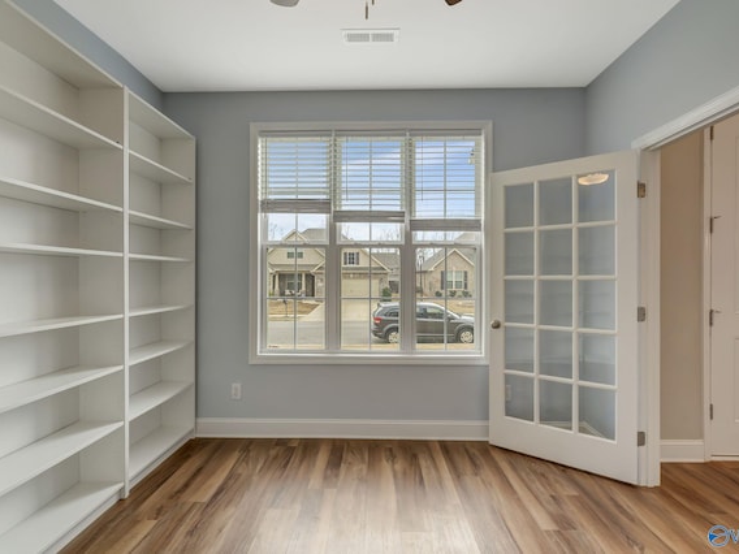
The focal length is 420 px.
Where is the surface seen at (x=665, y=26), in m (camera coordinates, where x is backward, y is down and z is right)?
(-2.35, -1.41, 1.66)

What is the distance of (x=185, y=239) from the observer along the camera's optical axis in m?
3.24

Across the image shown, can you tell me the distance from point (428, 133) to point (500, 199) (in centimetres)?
79

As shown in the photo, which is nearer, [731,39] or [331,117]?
[731,39]

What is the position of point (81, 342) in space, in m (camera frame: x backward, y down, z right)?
(-2.42, 0.38, -1.66)

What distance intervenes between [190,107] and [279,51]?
1.04m

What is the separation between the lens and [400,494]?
246 centimetres

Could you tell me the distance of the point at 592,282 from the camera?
2.75 meters

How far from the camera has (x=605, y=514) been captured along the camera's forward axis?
226 cm

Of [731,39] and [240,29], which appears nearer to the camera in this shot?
[731,39]

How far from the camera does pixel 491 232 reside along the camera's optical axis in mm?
3142

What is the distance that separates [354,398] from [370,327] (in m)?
0.58

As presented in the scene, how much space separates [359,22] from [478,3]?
2.21ft

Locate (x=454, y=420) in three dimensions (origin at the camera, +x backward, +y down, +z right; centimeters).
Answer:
(-329, 113, 67)

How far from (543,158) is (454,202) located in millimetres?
767

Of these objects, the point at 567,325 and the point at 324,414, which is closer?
the point at 567,325

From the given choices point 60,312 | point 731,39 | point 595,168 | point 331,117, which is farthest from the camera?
point 331,117

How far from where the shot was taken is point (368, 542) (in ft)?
6.65

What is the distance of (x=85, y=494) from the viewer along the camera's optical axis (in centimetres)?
227

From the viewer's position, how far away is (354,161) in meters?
3.35

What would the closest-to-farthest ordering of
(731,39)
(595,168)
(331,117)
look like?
(731,39) < (595,168) < (331,117)

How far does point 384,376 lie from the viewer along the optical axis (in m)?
3.32

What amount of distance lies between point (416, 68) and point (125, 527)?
3.28m
